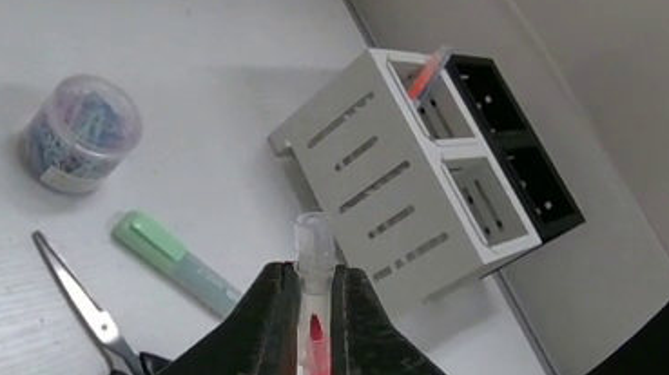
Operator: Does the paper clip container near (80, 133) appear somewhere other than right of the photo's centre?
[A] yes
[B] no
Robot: A
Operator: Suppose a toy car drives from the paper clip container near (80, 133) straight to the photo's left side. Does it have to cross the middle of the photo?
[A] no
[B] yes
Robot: A
